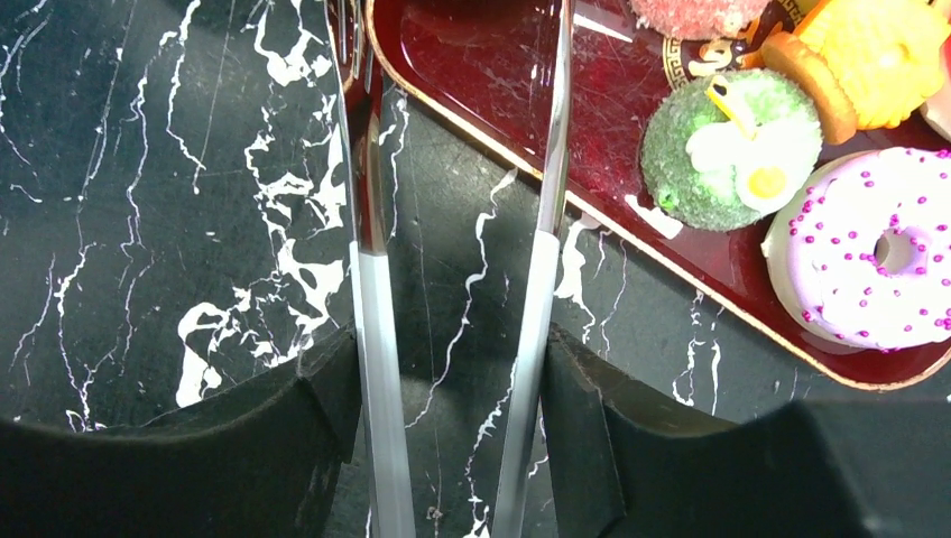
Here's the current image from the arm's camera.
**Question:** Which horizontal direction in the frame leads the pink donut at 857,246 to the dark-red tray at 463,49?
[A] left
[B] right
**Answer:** A

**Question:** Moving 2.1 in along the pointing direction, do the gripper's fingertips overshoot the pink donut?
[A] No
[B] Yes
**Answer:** B

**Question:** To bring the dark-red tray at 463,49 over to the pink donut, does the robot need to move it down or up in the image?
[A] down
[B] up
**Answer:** A

